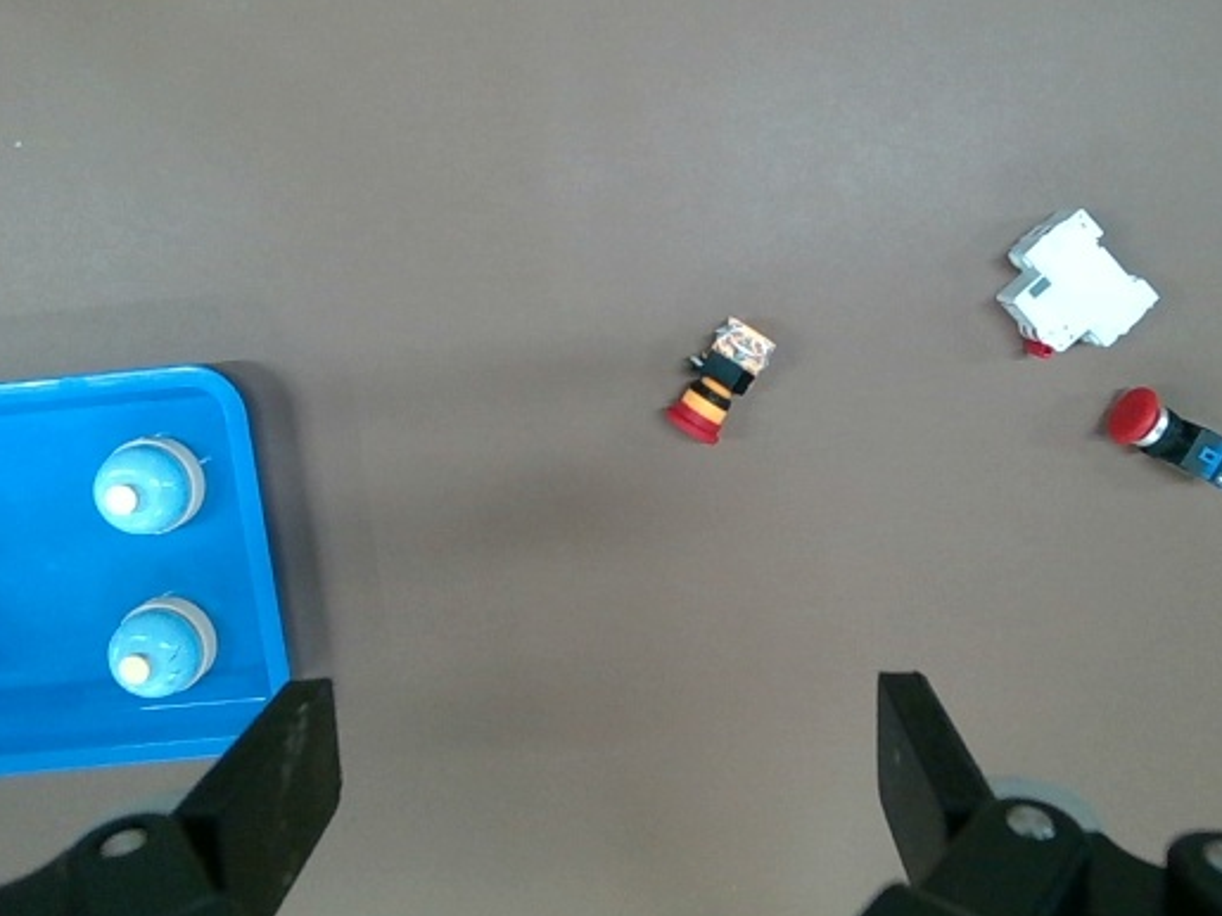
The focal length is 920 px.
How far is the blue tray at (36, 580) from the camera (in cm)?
63.2
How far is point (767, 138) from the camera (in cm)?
58.0
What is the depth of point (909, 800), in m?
0.13
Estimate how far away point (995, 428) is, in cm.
59.7
